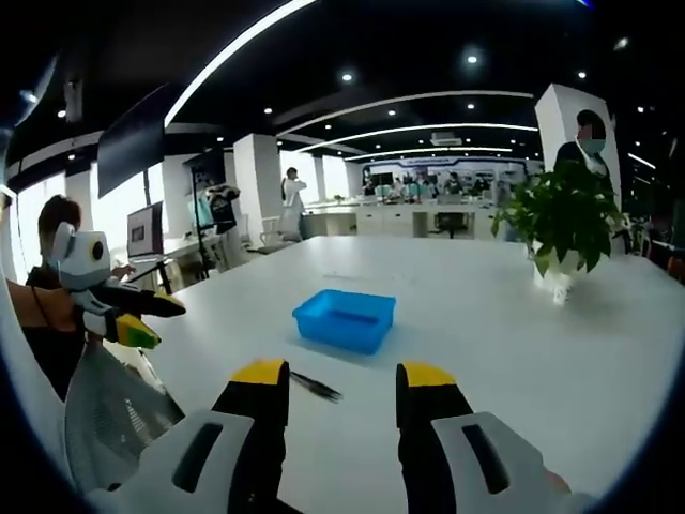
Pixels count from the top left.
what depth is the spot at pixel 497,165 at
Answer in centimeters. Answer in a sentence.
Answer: In camera coordinates, the spot at pixel 497,165 has a depth of 442.6 centimeters.
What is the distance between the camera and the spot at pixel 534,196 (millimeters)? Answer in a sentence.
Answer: The z-distance from the camera to the spot at pixel 534,196 is 419 millimeters.
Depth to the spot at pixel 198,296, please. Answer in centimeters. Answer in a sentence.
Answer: The spot at pixel 198,296 is at a depth of 66.2 centimeters.
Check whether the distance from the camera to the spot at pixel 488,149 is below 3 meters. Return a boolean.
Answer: False
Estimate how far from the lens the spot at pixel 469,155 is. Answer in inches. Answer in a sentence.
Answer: Looking through the camera, the spot at pixel 469,155 is about 180.6 inches away.
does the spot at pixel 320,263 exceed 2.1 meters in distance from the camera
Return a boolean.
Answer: False
